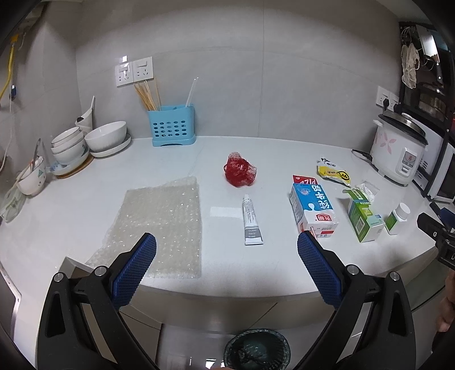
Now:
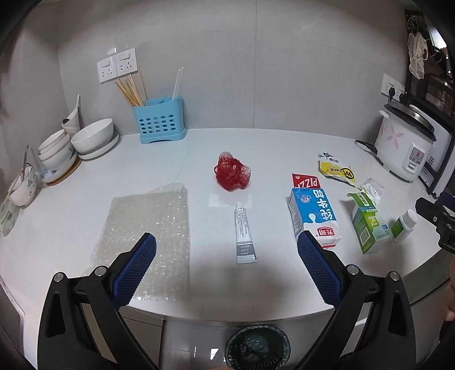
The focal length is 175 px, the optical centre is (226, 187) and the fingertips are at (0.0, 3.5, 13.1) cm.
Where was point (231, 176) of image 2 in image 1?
[239, 173]
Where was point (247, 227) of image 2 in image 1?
[254, 215]
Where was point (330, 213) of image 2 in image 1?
[327, 203]
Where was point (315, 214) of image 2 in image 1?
[314, 204]
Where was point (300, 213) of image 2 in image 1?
[301, 202]
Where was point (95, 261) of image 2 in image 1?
[108, 243]
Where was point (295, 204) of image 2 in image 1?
[296, 196]
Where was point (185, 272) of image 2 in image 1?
[197, 252]
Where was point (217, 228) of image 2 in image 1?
[227, 216]
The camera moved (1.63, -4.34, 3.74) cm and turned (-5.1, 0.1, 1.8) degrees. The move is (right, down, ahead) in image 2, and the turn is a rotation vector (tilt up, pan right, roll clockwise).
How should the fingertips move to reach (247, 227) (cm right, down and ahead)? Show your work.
In image 1: (254, 215)
Lens distortion: small
Corrected for the turn = (254, 215) rotated by (5.1, -0.1, -1.8) degrees = (254, 198)
Disparity in y = 198 - 227 = -29 px
Pixels from centre = 198 - 187 = 11 px
Depth = (focal length × move down - pixels from centre × move ahead) / disparity = (175 × (-4.34) - 11 × 3.74) / (-29) = (-759.5 - 41.14) / (-29) = -800.64 / (-29) = 27.6 cm
Right of the camera ≈ 3.4 cm
Down from the camera ≈ 6.5 cm
From the fingertips = (right, down, depth) - fingertips = (3.4, 6.5, 27.6) - (0.0, 3.5, 13.1) = (3.4, 3.0, 14.5) cm
Would closing now pinch that exact spot? no
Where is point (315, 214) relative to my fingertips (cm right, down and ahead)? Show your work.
In image 1: (314, 204)
Lens distortion: too large to triangulate
Depth ≈ 24.9 cm
Right of the camera ≈ 14.1 cm
Down from the camera ≈ 4.3 cm
From the fingertips = (right, down, depth) - fingertips = (14.1, 4.3, 24.9) - (0.0, 3.5, 13.1) = (14.1, 0.8, 11.8) cm
Would closing now pinch that exact spot? no
